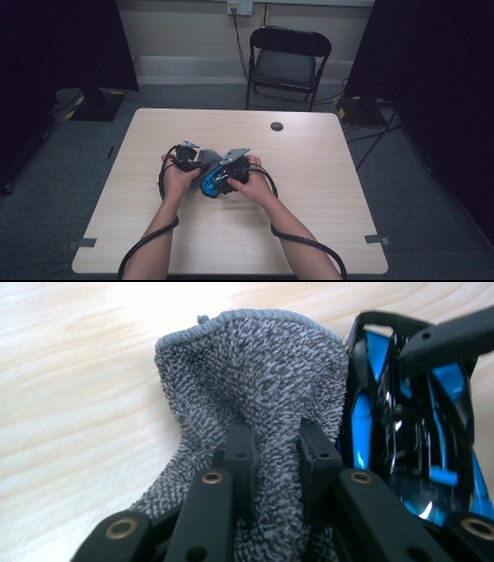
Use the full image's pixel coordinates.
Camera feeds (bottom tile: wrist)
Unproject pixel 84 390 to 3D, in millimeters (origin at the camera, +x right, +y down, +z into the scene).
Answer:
(-80, -15, 124)

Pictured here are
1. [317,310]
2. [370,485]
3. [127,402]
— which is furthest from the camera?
[317,310]

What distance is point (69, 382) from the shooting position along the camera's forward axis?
0.407 feet

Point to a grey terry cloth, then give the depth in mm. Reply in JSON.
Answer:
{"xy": [257, 369], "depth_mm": 81}

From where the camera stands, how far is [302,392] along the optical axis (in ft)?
0.272

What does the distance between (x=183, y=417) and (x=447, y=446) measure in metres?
0.104

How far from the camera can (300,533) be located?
73mm

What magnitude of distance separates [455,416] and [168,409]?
13.7cm

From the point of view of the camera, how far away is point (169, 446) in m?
0.119

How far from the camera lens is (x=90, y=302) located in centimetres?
14.7

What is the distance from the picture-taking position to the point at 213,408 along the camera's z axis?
9.1cm

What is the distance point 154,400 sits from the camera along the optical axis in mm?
127

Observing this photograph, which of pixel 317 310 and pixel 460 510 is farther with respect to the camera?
pixel 317 310

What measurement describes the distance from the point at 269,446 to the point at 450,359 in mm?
88

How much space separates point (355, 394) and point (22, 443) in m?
0.150

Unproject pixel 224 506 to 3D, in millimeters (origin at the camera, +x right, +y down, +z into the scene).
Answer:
(-5, 18, 55)

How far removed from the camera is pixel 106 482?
0.107m

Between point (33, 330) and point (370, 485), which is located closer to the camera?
point (370, 485)
